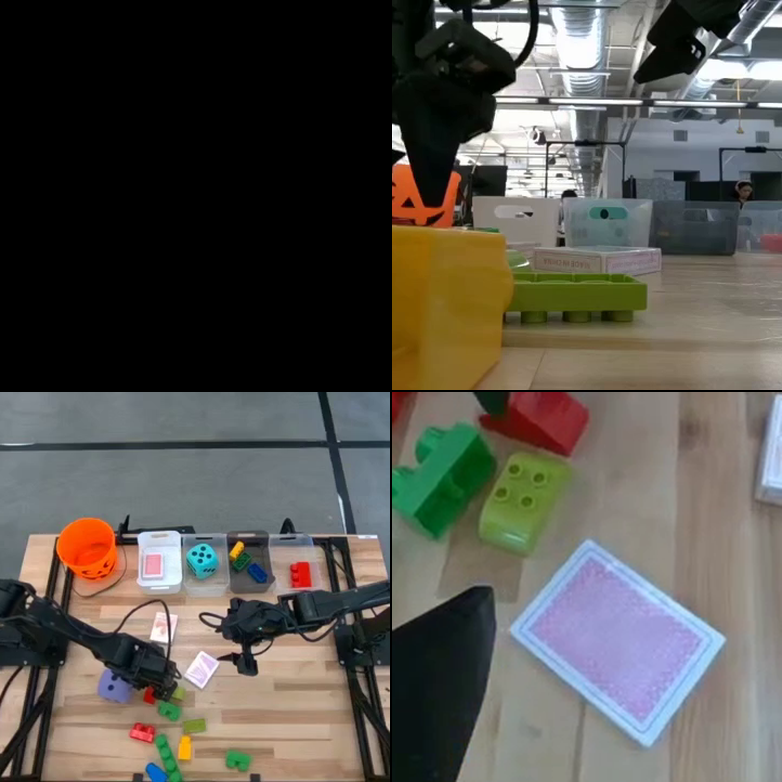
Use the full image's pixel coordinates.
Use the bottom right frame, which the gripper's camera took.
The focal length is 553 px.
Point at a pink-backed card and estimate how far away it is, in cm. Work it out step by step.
Position in the image: (616, 640)
Edges: (543, 587), (687, 695)
Size in the image = sqrt((687 - 543)^2 + (695 - 587)^2) = 180 px
Actual size ≈ 9.1 cm
Distance = focal length * actual size / size in the image = 553 * 9.1 / 180 = 28.0 cm
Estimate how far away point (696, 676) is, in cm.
27.0
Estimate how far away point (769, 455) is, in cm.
32.2
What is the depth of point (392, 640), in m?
0.080
